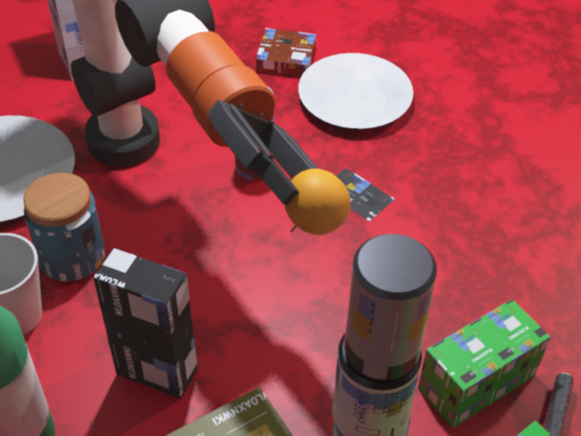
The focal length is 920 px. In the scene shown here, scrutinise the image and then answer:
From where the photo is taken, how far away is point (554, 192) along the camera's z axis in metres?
1.24

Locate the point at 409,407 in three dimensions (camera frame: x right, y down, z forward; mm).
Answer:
(109, 173, 839)

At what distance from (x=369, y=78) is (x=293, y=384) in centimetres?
54.2

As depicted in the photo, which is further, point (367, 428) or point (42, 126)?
point (42, 126)

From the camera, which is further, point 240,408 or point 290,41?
point 290,41

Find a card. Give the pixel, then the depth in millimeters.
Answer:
(364, 195), 1229 millimeters

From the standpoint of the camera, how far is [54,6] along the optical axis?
1.29 m

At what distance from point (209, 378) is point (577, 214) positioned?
21.13 inches

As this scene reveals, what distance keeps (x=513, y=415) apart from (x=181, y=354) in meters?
0.37

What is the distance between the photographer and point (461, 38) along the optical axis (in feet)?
4.79

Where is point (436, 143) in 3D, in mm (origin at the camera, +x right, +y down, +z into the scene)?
(206, -105, 1299)

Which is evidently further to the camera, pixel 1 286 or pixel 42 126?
pixel 42 126

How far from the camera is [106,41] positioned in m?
1.13

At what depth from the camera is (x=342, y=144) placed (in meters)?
1.30

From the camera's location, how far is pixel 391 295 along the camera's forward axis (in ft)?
2.28

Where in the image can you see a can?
(388, 305)

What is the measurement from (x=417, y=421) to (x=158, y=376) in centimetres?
28.7

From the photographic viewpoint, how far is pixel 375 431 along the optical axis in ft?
2.75

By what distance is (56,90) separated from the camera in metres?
1.36
